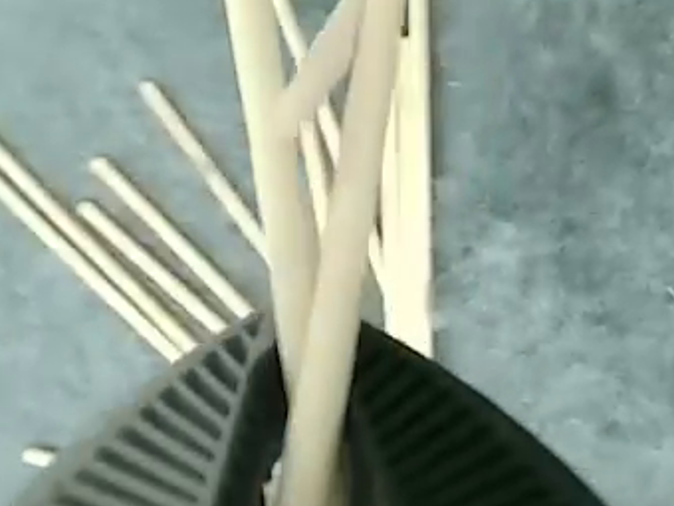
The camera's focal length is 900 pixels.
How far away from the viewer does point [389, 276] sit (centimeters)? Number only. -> 27.6
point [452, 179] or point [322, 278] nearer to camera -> point [322, 278]
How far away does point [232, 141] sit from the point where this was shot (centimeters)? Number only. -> 28.3
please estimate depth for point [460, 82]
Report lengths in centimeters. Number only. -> 25.4
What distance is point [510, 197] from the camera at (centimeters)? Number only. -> 25.9
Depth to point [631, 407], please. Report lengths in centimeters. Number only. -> 26.5
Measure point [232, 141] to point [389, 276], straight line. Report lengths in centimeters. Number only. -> 6.5
